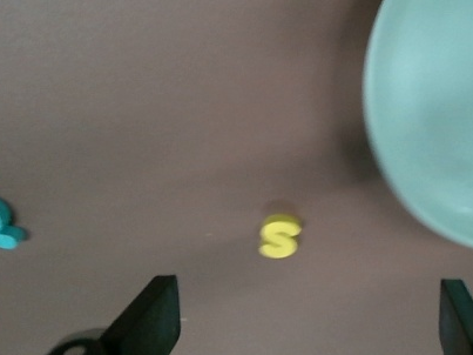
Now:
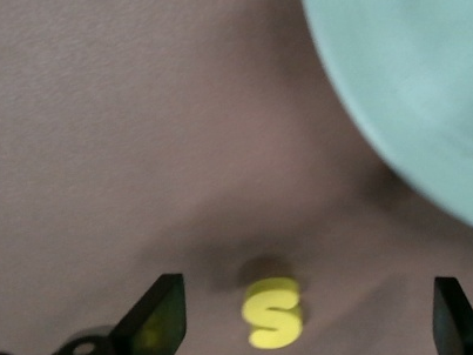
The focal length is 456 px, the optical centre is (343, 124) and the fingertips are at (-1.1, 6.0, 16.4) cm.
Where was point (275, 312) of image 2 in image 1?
[281, 236]
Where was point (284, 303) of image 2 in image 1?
[289, 231]
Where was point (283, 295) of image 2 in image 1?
[289, 227]
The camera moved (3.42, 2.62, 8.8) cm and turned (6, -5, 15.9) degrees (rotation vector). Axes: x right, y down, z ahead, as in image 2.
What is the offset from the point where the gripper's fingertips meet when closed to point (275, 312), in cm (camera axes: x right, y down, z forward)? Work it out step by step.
Match in image 1: (281, 236)
Lens distortion: small
Without the rotation = (281, 236) rotated by (-6, 5, -15.9) degrees = (360, 295)
Parallax in x = 360 − 275 = 85 px
Pixels from centre = 360 − 343 = 17 px
Depth = (focal length × move right − pixels from centre × move ahead) / parallax = (456 × 3.42 − 17 × 8.8) / 85 = (1559.52 − 149.6) / 85 = 1409.92 / 85 = 16.6 cm
Right of the camera = (x − centre x) × depth / focal length = (275 − 343) × 16.6 / 456 = -2.5 cm
Down from the camera = (y − centre y) × depth / focal length = (312 − 124) × 16.6 / 456 = 6.8 cm
From the fingertips = (right, down, depth) − fingertips = (-2.5, 6.8, 16.6) − (-1.1, 6.0, 16.4) = (-1.4, 0.8, 0.2) cm
Between the fingers? yes
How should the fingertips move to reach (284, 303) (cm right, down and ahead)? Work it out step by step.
Match in image 1: (289, 231)
Lens distortion: small
Without the rotation = (289, 231) rotated by (-6, 5, -15.9) degrees = (366, 287)
Parallax in x = 366 − 284 = 82 px
Pixels from centre = 366 − 343 = 23 px
Depth = (focal length × move right − pixels from centre × move ahead) / parallax = (456 × 3.42 − 23 × 8.8) / 82 = (1559.52 − 202.4) / 82 = 1357.12 / 82 = 16.6 cm
Right of the camera = (x − centre x) × depth / focal length = (284 − 343) × 16.6 / 456 = -2.1 cm
Down from the camera = (y − centre y) × depth / focal length = (303 − 124) × 16.6 / 456 = 6.5 cm
From the fingertips = (right, down, depth) − fingertips = (-2.1, 6.5, 16.6) − (-1.1, 6.0, 16.4) = (-1.0, 0.5, 0.2) cm
Between the fingers? yes
